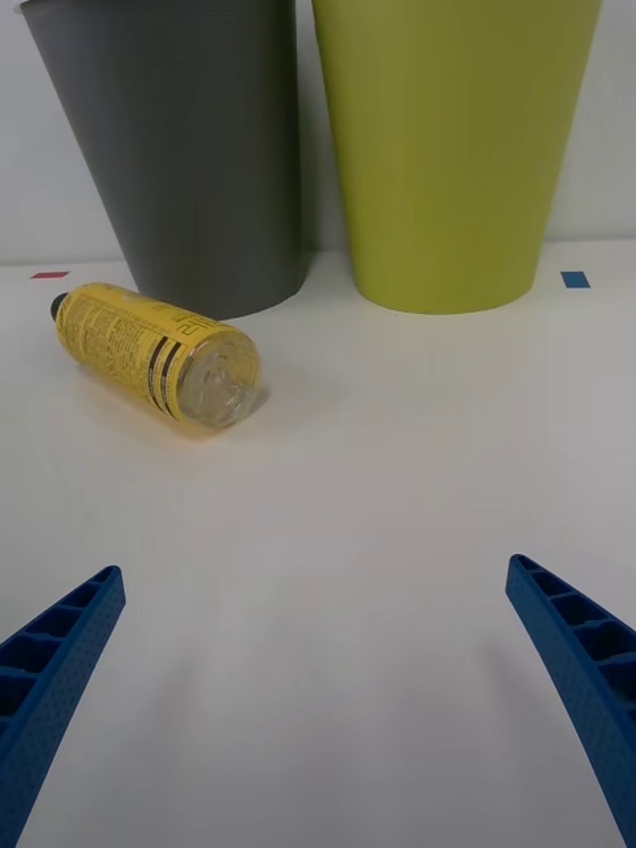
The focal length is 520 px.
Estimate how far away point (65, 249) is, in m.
0.629
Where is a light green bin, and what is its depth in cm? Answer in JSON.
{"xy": [451, 151], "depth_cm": 34.0}
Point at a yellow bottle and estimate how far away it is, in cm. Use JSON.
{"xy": [178, 363], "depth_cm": 27.7}
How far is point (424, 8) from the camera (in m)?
0.291
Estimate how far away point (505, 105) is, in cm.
32.2
